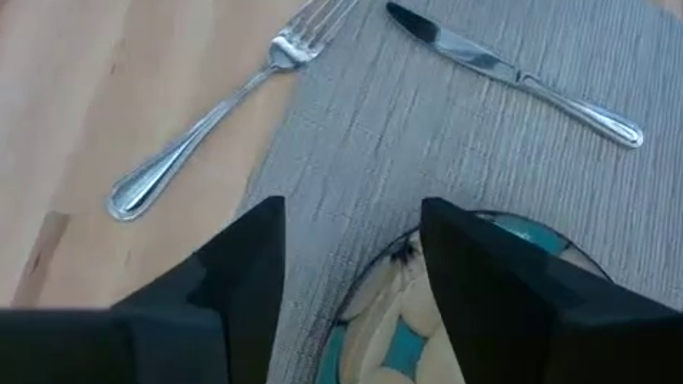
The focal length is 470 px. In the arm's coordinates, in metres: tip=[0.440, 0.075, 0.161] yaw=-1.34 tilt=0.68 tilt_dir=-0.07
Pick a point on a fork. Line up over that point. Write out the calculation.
Fork: pixel (238, 93)
Where the gripper would land: (270, 256)
Gap right in the picture ≈ -0.023 m
Gap up in the picture ≈ 0.093 m
Picture right, in the arm's axes = (cos(yaw), sin(yaw)) = (cos(-1.34), sin(-1.34)) = (0.229, -0.973)
Picture up, in the arm's axes = (-sin(yaw), cos(yaw)) = (0.973, 0.229)
Move = gap right × picture right + gap up × picture up = -0.023 × (0.229, -0.973) + 0.093 × (0.973, 0.229) = (0.085, 0.044) m
New position = tip + move = (0.440, 0.075) + (0.085, 0.044) = (0.525, 0.119) m
Distance to move = √(0.085² + 0.044²) = 0.096 m
Lined up to begin with (within 0.02 m)? 0.096 ≥ 0.02, so no
